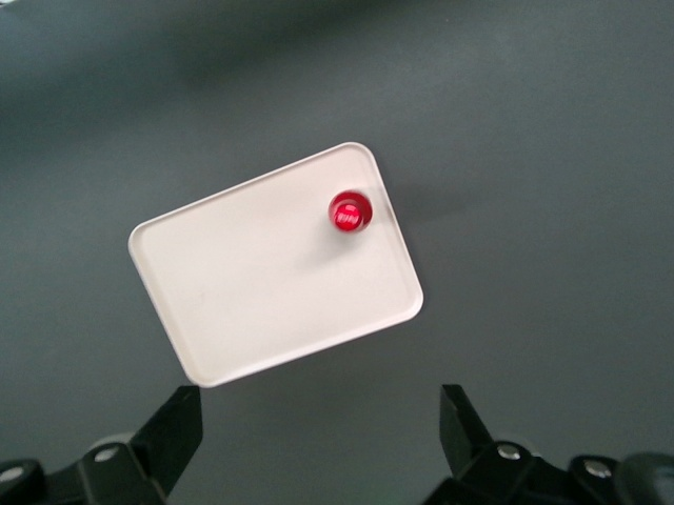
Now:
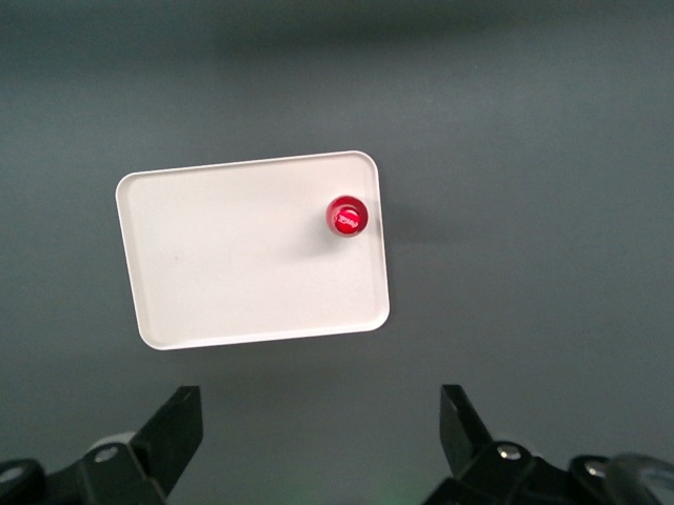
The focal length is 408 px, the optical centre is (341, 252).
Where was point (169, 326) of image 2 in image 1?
[212, 361]
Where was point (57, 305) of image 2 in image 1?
[107, 365]
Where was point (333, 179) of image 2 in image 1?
[331, 177]
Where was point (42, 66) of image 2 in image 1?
[35, 147]
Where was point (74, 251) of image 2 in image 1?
[108, 312]
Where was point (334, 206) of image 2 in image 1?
[333, 206]
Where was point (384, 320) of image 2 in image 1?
[421, 305]
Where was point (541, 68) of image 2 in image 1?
[518, 0]
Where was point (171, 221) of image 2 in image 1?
[187, 260]
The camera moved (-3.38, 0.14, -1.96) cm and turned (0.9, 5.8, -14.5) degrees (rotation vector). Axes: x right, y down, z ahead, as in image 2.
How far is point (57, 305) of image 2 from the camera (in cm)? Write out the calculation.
Same point in image 1: (107, 365)
Lens distortion: small
Corrected for the turn = (107, 365) rotated by (-0.9, -5.8, 14.5) degrees = (24, 308)
Shift in x = 24 - 57 = -33 px
Pixels from centre = 24 - 341 = -317 px
Depth = (focal length · move right - pixels from centre · move ahead) / shift = (408 · (-3.38) - (-317) · (-1.96)) / (-33) = (-1379.04 - 621.32) / (-33) = -2000.36 / (-33) = 60.6 cm
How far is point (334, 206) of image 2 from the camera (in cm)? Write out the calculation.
Same point in image 1: (333, 206)
Lens distortion: small
Corrected for the turn = (333, 206) rotated by (-0.9, -5.8, 14.5) degrees = (303, 206)
Shift in x = 303 - 334 = -31 px
Pixels from centre = 303 - 341 = -38 px
Depth = (focal length · move right - pixels from centre · move ahead) / shift = (408 · (-3.38) - (-38) · (-1.96)) / (-31) = (-1379.04 - 74.48) / (-31) = -1453.52 / (-31) = 46.9 cm
